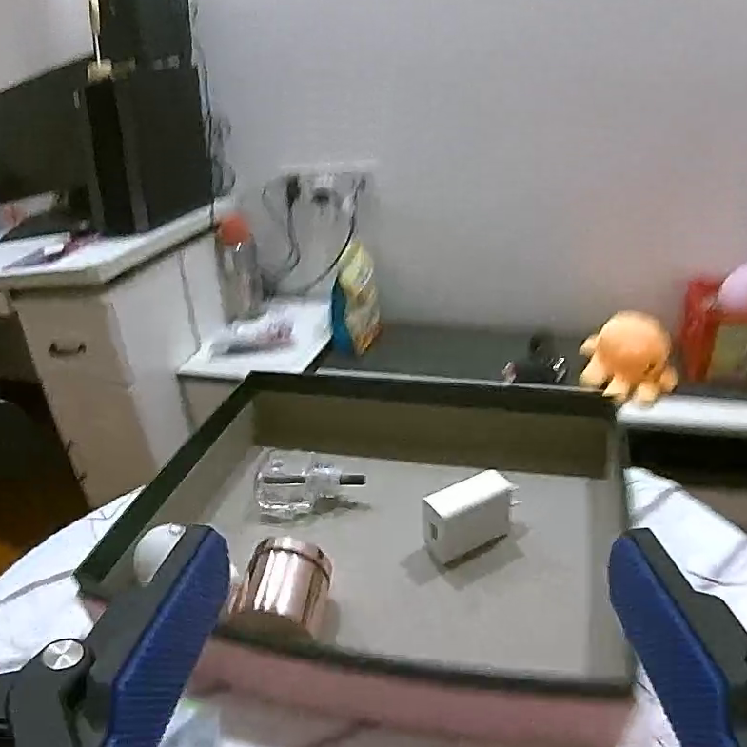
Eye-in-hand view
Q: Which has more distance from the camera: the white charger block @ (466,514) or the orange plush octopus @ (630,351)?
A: the orange plush octopus
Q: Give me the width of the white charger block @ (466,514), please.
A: 58 mm
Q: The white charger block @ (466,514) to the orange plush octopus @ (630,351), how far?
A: 834 mm
